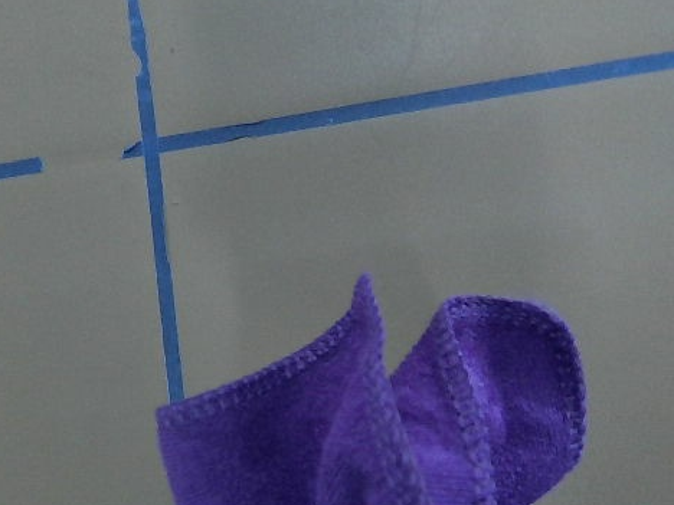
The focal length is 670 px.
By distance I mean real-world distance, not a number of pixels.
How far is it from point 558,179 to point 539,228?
30 millimetres

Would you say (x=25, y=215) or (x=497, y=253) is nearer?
(x=497, y=253)

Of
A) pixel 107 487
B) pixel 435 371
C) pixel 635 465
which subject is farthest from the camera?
pixel 107 487

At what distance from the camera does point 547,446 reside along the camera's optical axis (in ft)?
0.595

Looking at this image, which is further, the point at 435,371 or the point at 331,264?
the point at 331,264

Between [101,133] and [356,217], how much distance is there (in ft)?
0.553

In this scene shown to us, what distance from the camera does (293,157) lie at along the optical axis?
402 mm

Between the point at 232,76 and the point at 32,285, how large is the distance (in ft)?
0.591

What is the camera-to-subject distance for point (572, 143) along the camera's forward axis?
38.3 cm

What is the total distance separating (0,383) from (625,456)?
1.228 feet

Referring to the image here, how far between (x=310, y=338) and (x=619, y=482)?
0.626 feet

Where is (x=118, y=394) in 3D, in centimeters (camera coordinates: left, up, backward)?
(13.3, -8.7, -40.3)

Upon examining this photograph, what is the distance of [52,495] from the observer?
1.323ft

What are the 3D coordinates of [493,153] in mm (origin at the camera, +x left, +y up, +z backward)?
(-90, 57, -388)

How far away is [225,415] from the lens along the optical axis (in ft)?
0.582

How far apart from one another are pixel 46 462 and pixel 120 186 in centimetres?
17.7

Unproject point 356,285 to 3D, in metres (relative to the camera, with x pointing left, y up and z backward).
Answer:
(-0.011, -0.019, -0.382)

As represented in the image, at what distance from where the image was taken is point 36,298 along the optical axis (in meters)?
0.413

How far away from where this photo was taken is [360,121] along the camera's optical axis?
398 millimetres

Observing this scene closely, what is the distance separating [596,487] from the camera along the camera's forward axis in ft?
1.209

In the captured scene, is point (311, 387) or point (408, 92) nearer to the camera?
point (311, 387)

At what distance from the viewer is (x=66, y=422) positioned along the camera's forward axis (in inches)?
15.96

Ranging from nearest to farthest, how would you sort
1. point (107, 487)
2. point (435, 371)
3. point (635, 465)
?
point (435, 371) → point (635, 465) → point (107, 487)
